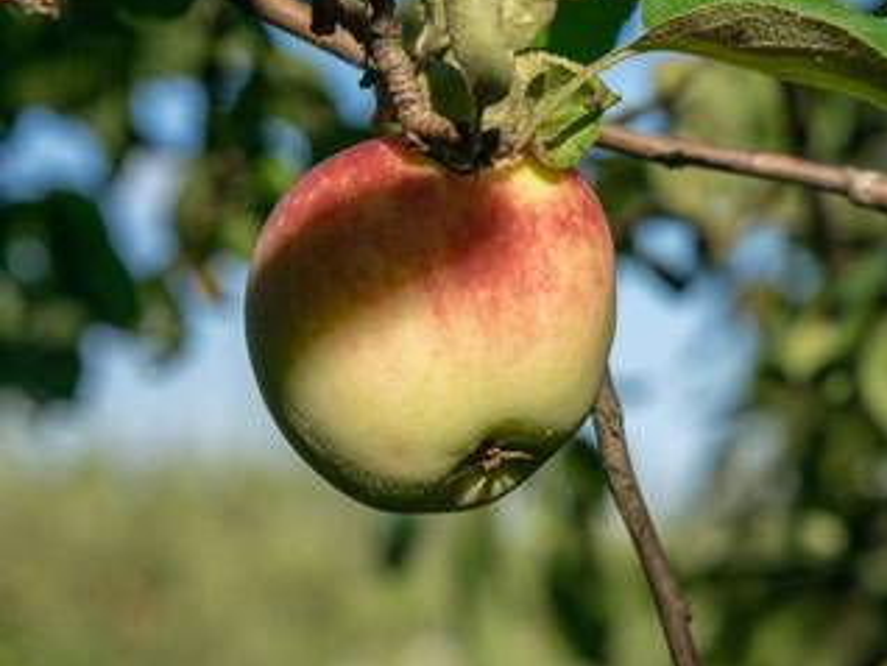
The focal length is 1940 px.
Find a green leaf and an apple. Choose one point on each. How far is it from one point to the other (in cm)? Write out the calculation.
Green leaf: pixel (801, 40), depth ≈ 36.2 cm
Apple: pixel (430, 321), depth ≈ 37.7 cm
Difference across the image ≈ 8.9 cm
Depth difference = 37.7 - 36.2 = 1.5 cm
Total distance = √(difference across the image² + depth difference²) = √(8.9² + 1.5²) = 9.0 cm
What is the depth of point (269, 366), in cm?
38.7
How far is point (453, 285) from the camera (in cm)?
37.9
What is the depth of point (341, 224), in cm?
38.1
